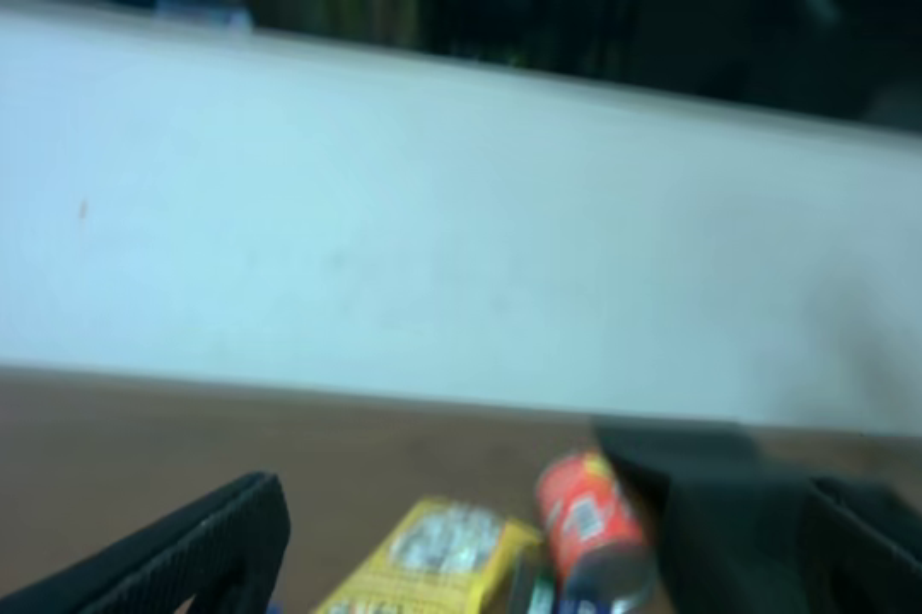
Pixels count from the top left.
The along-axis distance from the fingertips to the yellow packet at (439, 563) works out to 19.4 cm.
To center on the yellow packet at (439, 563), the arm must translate left.
